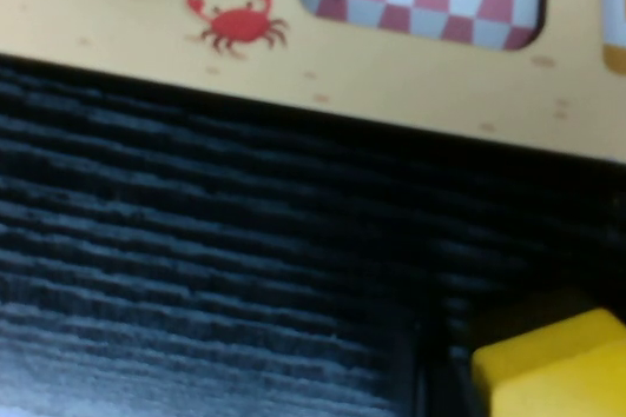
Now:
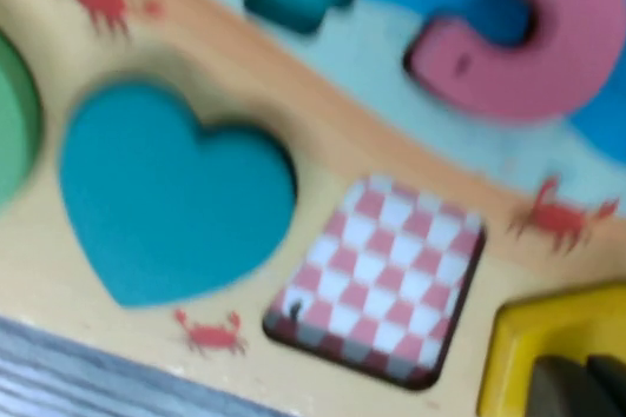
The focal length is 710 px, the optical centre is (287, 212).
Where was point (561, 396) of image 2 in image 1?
on the gripper
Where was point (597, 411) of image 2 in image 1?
on the gripper
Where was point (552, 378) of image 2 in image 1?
on the gripper
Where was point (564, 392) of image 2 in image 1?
on the gripper
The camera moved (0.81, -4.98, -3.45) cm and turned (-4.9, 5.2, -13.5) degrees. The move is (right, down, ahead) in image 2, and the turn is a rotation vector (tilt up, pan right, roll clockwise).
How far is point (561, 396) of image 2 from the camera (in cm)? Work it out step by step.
Match in image 1: it moves with the camera, so can't triangulate
Depth ~ 9.7 cm
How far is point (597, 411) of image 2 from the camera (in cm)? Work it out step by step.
Match in image 1: it moves with the camera, so can't triangulate
Depth ~ 9.2 cm
